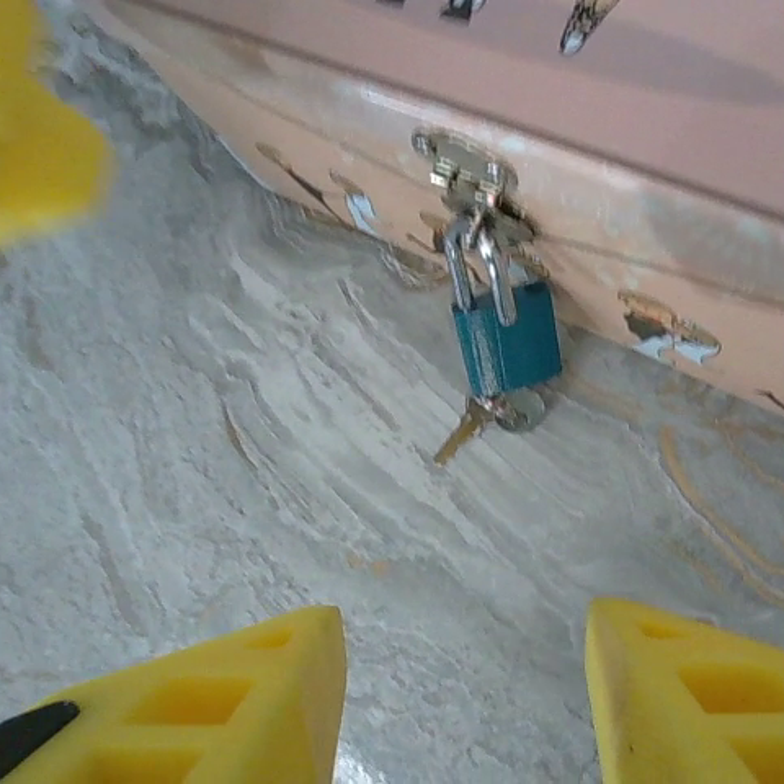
Does the gripper move toward the padlock when it travels right?
=> yes
To increase the distance from the padlock, which vertical direction in the image should the gripper take?
=> down
Is the straight-line separation between the key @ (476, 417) and the gripper's fingertips more than 2 inches?
=> yes
